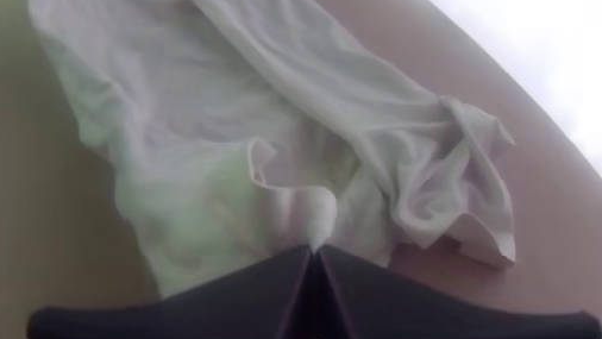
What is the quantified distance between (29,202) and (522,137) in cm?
47.7

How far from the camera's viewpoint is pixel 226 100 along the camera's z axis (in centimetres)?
34.4

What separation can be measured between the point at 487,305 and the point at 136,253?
10.75 inches

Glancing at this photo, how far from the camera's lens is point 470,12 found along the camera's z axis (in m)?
0.650

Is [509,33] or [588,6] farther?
[509,33]

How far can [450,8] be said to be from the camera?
0.679m

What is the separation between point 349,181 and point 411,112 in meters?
0.085

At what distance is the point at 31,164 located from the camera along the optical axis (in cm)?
27.8

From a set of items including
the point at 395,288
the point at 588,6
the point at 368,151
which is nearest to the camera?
the point at 395,288

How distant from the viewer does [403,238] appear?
0.290 m

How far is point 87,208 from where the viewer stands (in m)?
0.273

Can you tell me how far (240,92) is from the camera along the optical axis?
13.90 inches

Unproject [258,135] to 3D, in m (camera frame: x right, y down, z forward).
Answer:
(-0.034, -0.028, 0.329)

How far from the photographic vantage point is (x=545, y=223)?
1.151 feet

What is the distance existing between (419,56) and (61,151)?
37.1cm

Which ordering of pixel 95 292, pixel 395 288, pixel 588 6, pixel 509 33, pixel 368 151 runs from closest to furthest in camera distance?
1. pixel 395 288
2. pixel 95 292
3. pixel 368 151
4. pixel 588 6
5. pixel 509 33

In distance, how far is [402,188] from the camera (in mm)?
290

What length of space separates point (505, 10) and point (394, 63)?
341 mm

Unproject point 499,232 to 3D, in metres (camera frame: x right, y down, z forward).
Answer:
(0.162, 0.054, 0.306)

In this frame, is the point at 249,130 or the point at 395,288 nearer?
the point at 395,288

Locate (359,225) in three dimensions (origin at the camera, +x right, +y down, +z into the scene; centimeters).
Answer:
(4.2, 4.1, 29.2)

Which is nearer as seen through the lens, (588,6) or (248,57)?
(248,57)

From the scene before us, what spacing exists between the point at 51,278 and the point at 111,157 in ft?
0.332
